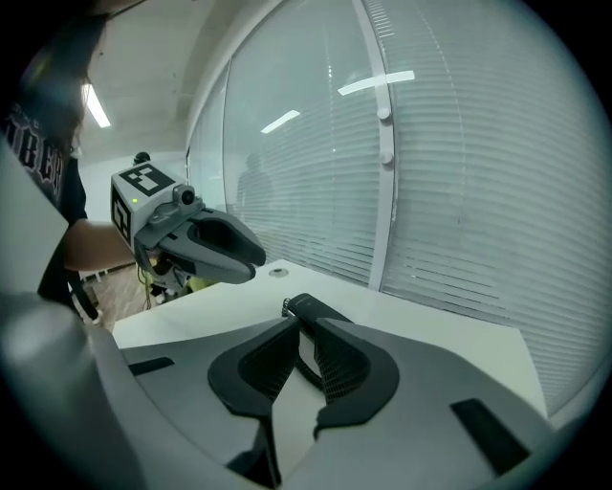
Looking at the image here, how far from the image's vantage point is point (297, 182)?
0.496 metres

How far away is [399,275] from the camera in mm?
349

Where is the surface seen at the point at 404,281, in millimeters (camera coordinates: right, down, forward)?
(266, 107, 340)

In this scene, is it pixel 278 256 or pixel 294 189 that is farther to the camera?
pixel 278 256

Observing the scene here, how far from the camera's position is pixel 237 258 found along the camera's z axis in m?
0.132

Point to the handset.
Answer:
[309, 306]

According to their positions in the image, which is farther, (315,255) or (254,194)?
(254,194)

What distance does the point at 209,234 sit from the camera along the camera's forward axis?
182 millimetres

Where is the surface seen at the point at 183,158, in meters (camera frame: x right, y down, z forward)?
(-2.851, -1.942, 2.454)

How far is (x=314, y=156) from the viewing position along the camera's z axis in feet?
1.401

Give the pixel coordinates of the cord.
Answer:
(304, 365)

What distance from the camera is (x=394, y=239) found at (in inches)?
13.41

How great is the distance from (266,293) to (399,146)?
50.9 centimetres

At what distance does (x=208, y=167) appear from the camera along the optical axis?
1.165 metres

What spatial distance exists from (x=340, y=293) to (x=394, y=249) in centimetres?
18.6

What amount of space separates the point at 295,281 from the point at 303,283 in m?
0.027

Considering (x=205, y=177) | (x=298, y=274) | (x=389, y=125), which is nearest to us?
(x=389, y=125)

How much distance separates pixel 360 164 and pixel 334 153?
91mm

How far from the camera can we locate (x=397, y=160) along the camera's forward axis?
28.6cm
